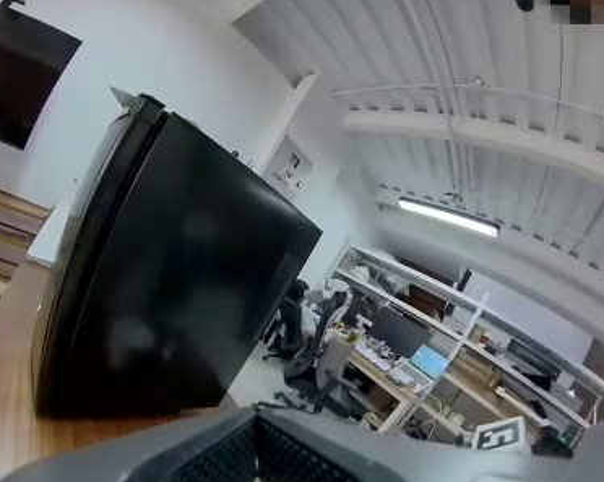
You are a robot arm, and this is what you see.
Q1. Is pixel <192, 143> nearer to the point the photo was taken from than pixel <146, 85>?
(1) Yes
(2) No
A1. (1) Yes

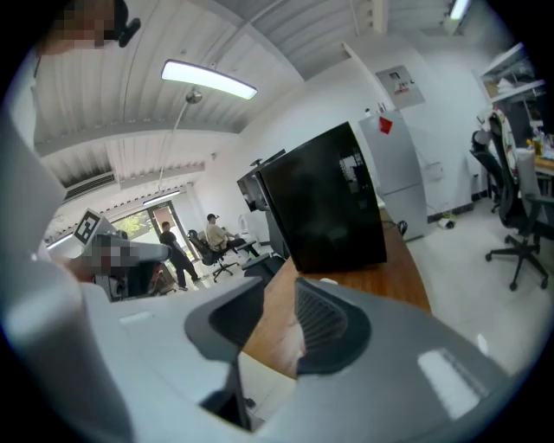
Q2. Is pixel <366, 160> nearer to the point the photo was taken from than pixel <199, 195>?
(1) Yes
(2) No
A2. (1) Yes

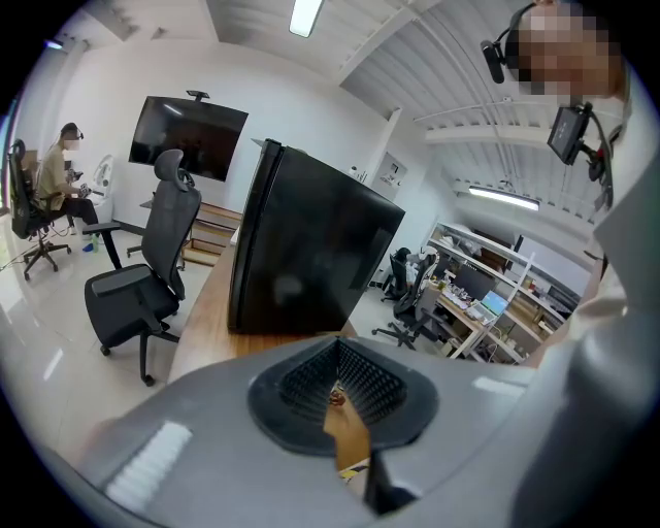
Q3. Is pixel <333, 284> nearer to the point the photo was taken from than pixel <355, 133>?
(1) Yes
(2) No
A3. (1) Yes

